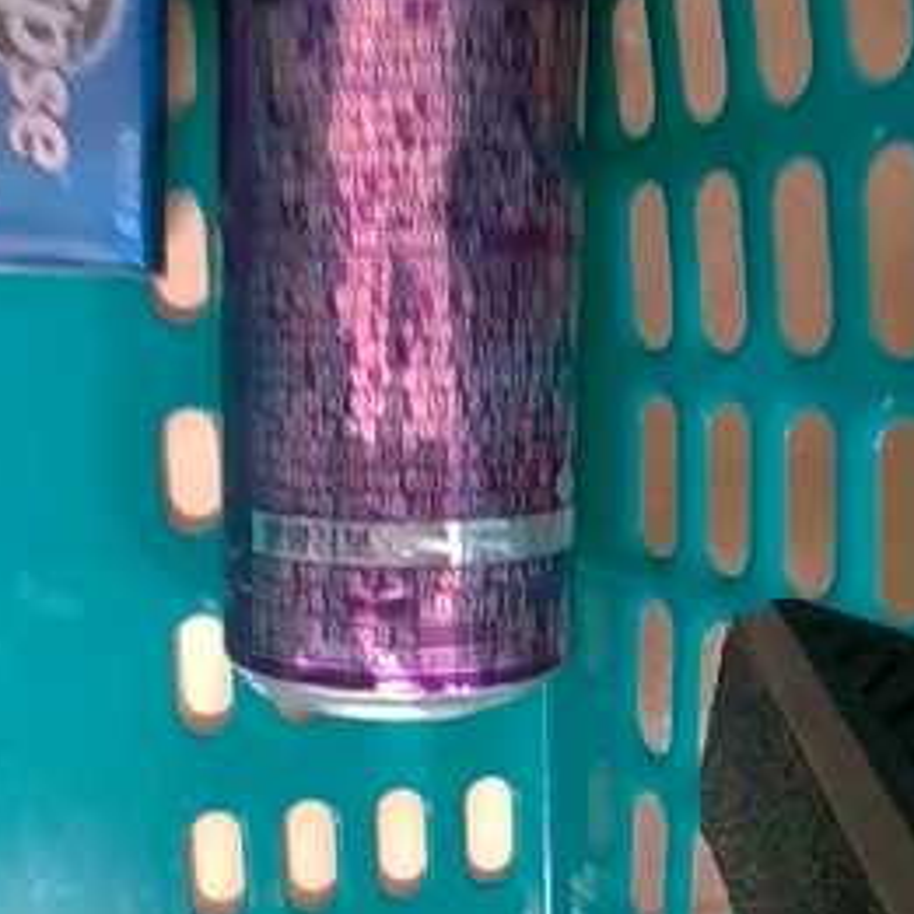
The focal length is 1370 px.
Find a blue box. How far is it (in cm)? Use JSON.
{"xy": [40, 19], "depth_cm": 20.9}
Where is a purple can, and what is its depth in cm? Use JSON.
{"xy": [404, 334], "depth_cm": 19.6}
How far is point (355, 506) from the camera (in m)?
0.200
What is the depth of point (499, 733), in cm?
26.5
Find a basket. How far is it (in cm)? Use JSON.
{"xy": [33, 421], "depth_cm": 24.0}
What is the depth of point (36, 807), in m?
0.250
